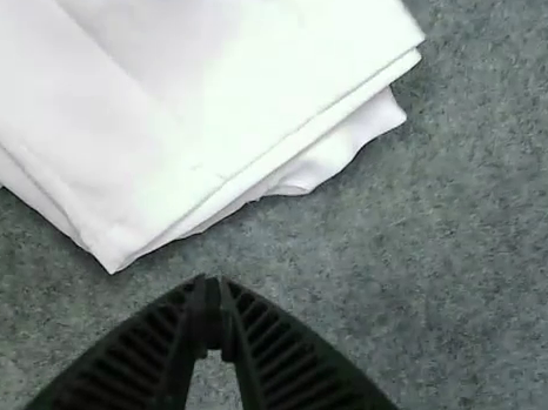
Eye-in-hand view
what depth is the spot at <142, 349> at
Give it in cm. 10.3
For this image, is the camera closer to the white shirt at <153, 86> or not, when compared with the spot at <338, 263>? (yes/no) Yes.
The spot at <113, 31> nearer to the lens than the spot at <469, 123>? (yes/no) Yes.
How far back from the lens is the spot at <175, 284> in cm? 22.7
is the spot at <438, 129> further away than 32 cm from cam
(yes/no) No.
